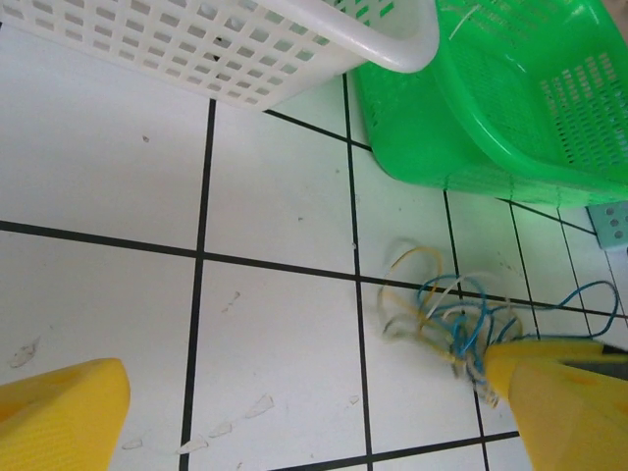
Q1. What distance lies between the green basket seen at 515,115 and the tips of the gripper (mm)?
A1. 446 mm

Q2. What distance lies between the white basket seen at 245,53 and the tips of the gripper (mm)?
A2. 141 mm

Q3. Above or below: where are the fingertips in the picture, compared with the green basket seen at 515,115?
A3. below

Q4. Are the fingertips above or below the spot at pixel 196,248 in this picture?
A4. below

